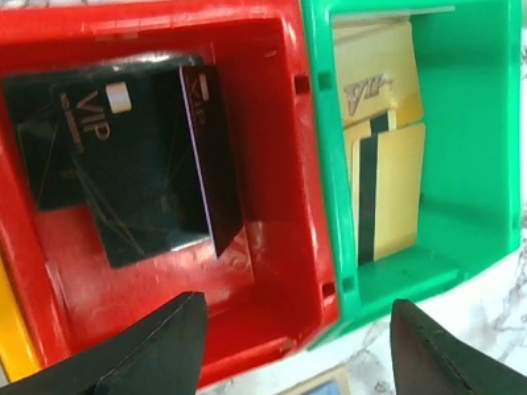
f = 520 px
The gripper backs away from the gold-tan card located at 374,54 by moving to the left.
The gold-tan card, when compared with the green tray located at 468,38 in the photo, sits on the left.
